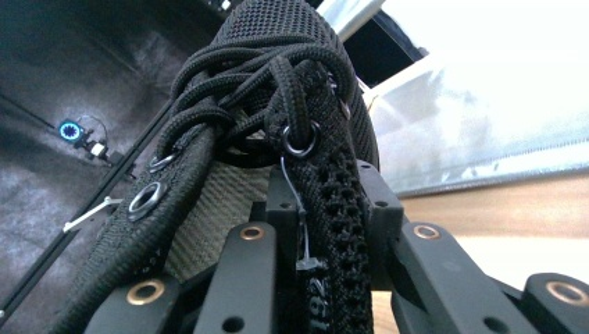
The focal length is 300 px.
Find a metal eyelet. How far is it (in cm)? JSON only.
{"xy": [150, 195], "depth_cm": 7.9}
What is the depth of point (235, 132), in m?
0.095
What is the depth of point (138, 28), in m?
1.311
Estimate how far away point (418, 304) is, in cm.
6.5
